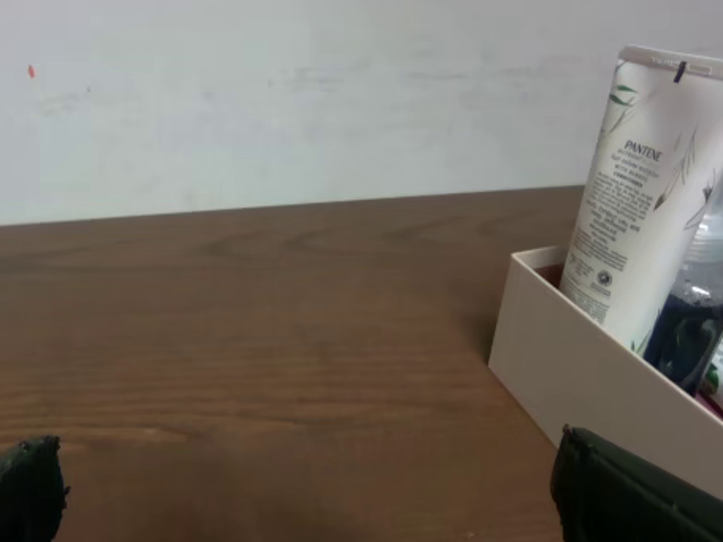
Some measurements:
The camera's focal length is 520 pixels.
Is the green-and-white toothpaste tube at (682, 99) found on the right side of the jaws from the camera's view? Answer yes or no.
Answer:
Yes.
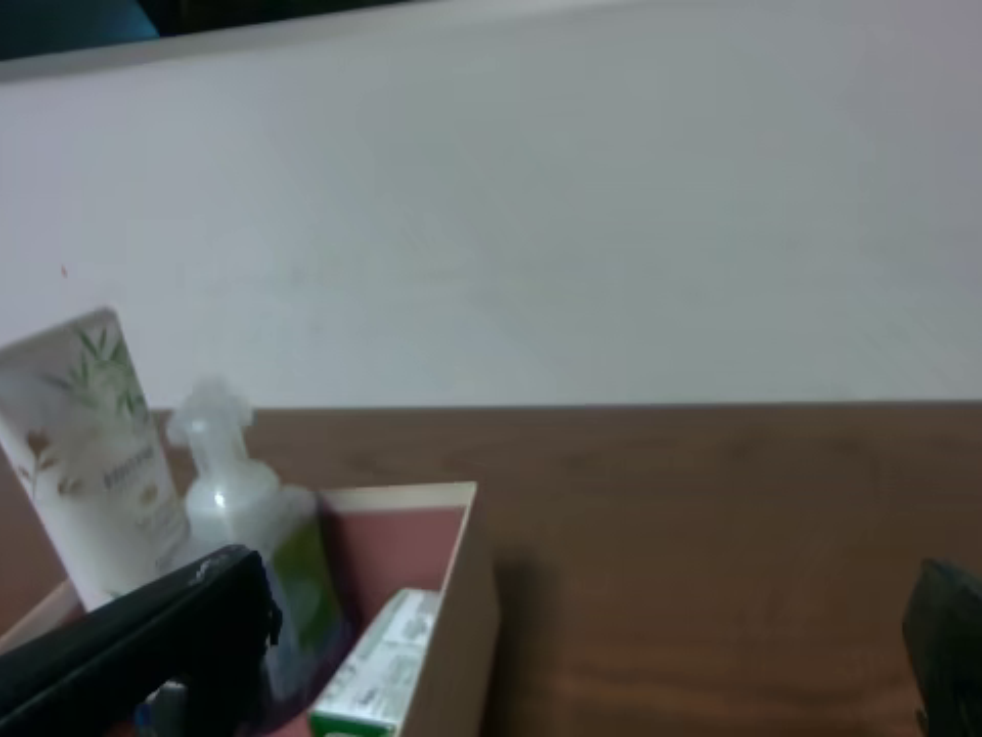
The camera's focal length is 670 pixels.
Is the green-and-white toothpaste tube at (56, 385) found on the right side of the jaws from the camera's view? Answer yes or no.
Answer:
No.
